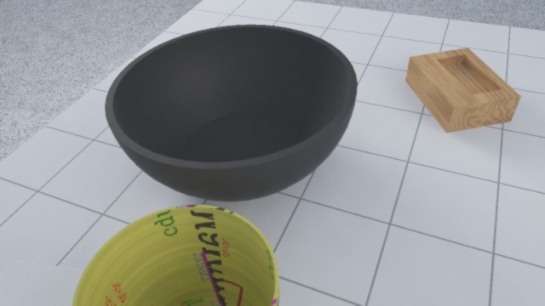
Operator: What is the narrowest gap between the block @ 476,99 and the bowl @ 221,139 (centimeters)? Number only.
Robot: 8
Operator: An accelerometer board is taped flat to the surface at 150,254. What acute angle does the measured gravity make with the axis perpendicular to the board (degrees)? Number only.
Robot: 84
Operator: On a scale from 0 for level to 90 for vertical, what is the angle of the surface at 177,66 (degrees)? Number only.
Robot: 73
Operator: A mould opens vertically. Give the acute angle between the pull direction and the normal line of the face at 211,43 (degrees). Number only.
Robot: 81
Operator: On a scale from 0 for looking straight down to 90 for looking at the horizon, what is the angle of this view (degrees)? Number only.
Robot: 47
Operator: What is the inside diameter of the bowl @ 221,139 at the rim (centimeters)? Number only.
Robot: 15
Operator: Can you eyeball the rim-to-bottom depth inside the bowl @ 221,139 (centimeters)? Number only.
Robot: 6
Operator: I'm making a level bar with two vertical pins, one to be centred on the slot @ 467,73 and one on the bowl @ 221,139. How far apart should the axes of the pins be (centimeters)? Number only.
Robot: 18
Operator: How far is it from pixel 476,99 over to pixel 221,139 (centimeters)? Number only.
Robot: 19
